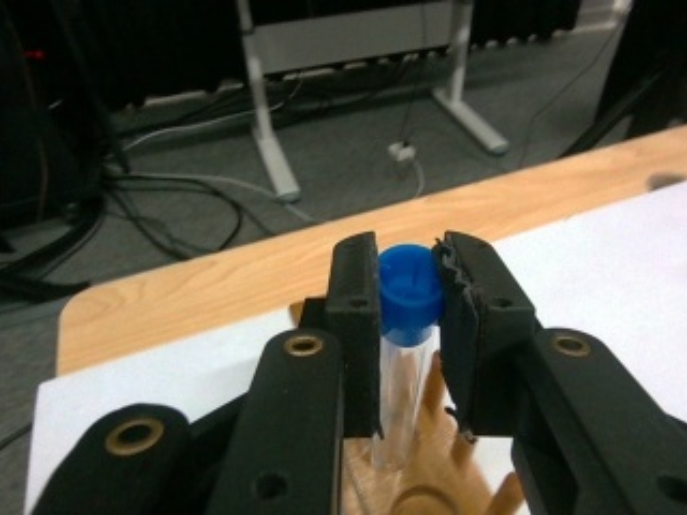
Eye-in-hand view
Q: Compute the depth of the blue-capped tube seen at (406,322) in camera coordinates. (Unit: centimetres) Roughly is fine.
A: About 9 centimetres.
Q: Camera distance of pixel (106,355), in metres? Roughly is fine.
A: About 0.33 metres.
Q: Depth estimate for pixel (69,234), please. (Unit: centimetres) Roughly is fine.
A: About 134 centimetres.
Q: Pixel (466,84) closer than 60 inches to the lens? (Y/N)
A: N.
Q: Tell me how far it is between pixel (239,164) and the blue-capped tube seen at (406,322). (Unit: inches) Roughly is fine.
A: About 63 inches.
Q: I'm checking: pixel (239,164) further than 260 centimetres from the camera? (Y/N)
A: N.
